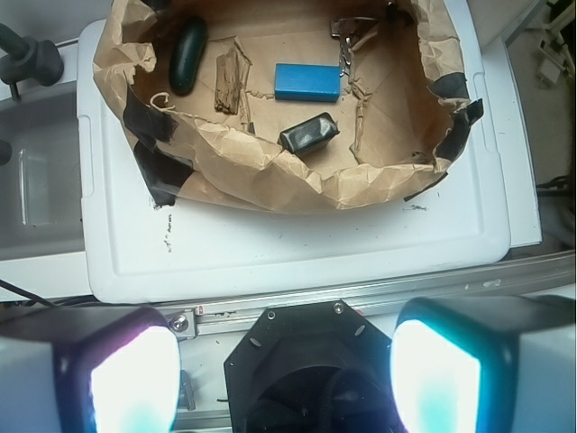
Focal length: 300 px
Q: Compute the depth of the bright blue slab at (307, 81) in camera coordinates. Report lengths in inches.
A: 11 in.
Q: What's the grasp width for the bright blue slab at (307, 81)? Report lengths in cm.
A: 3 cm.
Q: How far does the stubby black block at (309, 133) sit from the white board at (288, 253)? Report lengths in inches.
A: 4 in.
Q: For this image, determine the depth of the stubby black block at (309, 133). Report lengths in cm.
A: 25 cm.
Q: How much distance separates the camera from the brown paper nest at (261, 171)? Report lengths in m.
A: 0.17 m.
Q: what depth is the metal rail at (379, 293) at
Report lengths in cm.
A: 28 cm.
